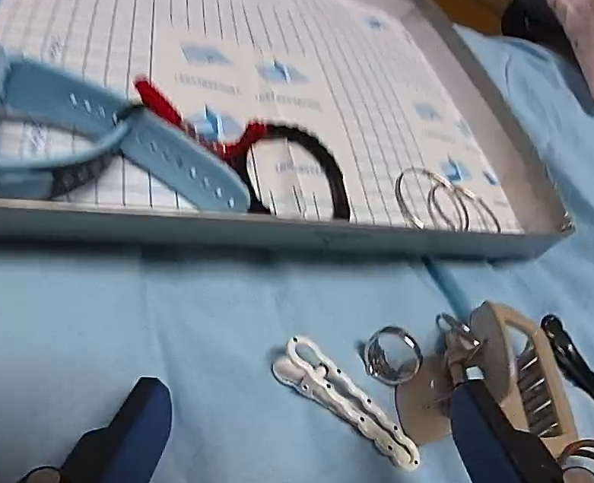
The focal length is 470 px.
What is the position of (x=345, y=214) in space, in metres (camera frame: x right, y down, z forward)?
(0.020, -0.011, 0.196)

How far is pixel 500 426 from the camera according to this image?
0.285 feet

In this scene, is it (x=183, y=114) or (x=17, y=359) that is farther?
(x=183, y=114)

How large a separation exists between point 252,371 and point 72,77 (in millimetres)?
112

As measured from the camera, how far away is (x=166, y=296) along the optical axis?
14.3 cm

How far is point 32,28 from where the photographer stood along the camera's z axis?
0.166 metres

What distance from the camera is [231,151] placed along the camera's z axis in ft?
0.593

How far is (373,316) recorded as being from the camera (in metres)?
0.171

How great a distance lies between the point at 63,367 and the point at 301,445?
0.229ft

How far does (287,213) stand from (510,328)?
96 mm

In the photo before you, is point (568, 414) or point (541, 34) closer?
point (568, 414)

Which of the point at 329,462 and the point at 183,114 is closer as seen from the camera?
the point at 329,462

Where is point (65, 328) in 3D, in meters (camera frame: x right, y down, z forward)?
(-0.065, 0.024, 0.119)

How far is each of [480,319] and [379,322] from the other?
0.037 meters

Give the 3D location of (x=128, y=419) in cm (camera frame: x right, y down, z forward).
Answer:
(-3.6, 3.7, 8.9)

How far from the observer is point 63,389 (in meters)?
0.107

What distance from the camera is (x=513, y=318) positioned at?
158mm

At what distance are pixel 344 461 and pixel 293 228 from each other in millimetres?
74

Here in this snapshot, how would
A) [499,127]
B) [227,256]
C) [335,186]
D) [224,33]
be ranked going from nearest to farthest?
[227,256]
[335,186]
[224,33]
[499,127]

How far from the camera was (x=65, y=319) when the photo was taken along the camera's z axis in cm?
12.1

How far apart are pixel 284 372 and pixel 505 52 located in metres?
0.415

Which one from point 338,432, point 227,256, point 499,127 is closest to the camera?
point 338,432

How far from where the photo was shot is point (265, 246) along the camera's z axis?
0.162 metres
